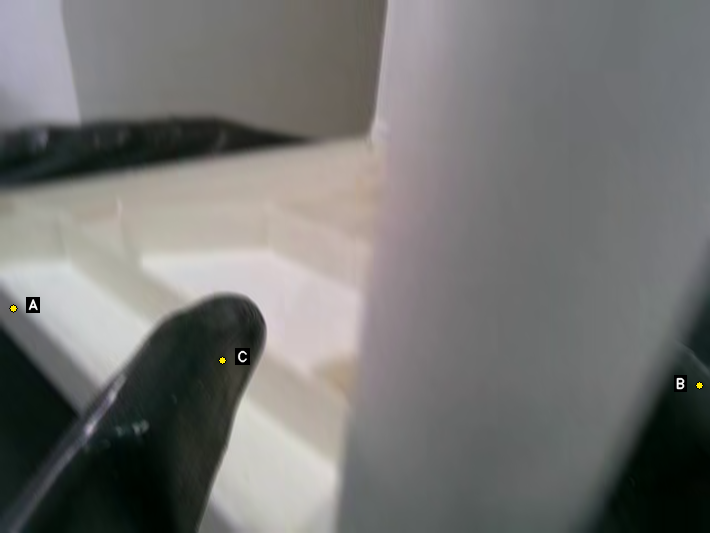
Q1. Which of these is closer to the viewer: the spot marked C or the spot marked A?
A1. The spot marked C

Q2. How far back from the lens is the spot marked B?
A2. About 58mm

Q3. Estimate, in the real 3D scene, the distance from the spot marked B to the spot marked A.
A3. About 278mm

